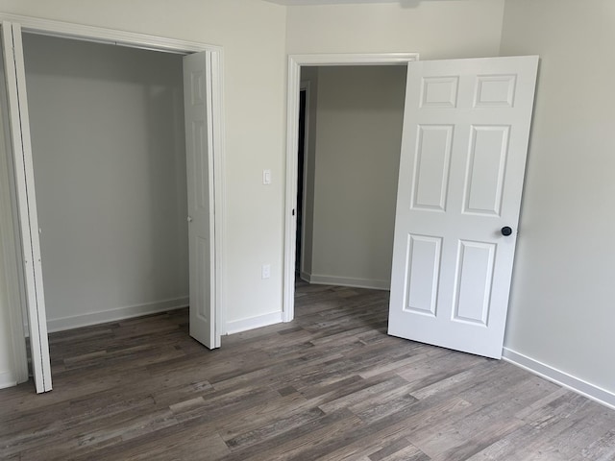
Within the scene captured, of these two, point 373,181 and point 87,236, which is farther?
point 373,181

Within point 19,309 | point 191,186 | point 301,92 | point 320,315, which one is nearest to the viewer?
point 19,309

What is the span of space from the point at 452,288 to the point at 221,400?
5.83ft

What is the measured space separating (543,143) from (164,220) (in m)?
2.99

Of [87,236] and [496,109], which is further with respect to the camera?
[87,236]

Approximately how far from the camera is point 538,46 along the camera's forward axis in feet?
9.00

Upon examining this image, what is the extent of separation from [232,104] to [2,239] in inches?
65.5

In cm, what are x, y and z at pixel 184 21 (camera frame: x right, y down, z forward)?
(-81, -137, 277)

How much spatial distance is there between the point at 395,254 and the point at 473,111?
116cm

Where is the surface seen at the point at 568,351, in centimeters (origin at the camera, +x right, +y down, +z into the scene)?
(167, 78, 270)

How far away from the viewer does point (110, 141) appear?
3.35 m

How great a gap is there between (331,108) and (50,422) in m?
3.50

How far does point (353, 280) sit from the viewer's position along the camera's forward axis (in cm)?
460

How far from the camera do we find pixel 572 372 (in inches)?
106

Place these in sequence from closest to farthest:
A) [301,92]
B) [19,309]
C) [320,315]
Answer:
1. [19,309]
2. [320,315]
3. [301,92]

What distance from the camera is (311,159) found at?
4.54m

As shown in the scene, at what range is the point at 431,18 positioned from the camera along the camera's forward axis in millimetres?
3020

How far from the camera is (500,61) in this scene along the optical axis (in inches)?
108

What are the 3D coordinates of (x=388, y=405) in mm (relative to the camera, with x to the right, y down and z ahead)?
(475, 1025, 2467)

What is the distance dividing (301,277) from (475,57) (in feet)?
9.35

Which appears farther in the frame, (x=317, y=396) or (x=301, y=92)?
(x=301, y=92)

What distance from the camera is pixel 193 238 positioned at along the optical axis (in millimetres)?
3145

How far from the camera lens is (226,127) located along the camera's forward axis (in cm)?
304
